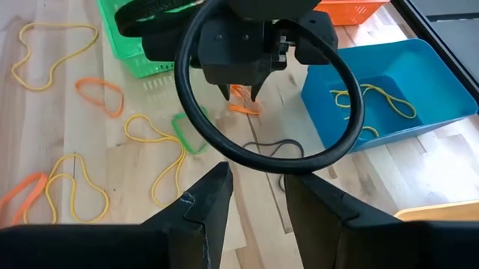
[request] Which way must the green basket located at (147, 66) move to be centred horizontally in the photo, right or left?
[reply] Right
[request] Robot gripper question: is the blue basket located at (401, 66) more than 70 cm from the fingertips in a straight line?
[reply] No
[request] gripper left of the orange basket located at (349, 12)?
[reply] Yes
[request] To get the orange basket located at (349, 12) to the blue basket located at (401, 66), which way does it have to go in the frame: down or up?
[reply] Down
[request] Determine whether a 16 cm forward translation of the gripper moves the fingertips beyond the point level with the green basket located at (147, 66).
[reply] No
